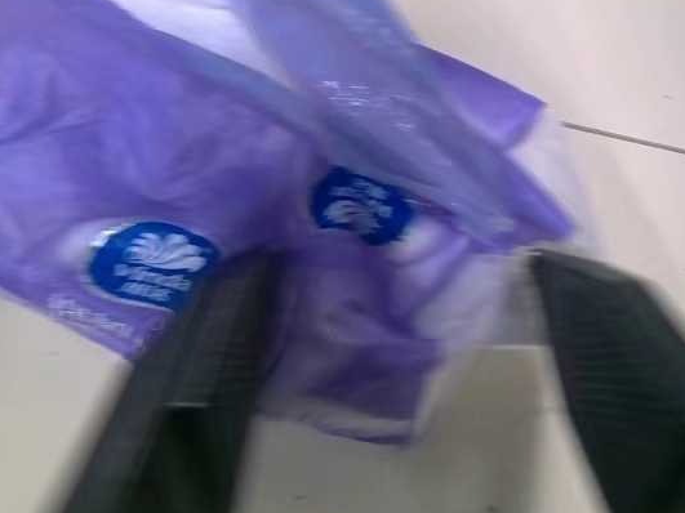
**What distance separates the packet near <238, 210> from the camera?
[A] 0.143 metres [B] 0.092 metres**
[B]

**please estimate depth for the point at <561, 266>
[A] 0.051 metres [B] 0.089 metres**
[B]

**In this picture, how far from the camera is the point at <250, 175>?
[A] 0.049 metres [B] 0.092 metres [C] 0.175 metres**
[B]

